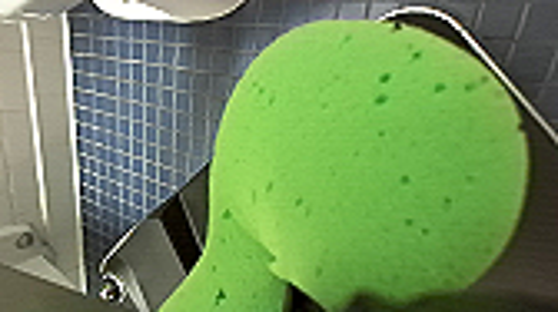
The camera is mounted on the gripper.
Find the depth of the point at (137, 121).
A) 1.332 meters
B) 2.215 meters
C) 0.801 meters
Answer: C
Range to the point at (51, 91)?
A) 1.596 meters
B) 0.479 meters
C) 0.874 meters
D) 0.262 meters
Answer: C
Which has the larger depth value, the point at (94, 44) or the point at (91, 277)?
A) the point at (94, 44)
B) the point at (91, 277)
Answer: B
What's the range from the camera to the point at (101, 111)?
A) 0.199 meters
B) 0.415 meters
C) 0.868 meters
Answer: C
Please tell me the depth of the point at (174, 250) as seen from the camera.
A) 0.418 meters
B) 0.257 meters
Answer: A
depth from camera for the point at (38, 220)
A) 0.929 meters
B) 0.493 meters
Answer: A
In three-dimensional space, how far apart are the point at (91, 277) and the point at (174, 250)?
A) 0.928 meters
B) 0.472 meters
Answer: A
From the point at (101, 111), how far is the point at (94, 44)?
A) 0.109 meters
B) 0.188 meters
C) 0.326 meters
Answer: B
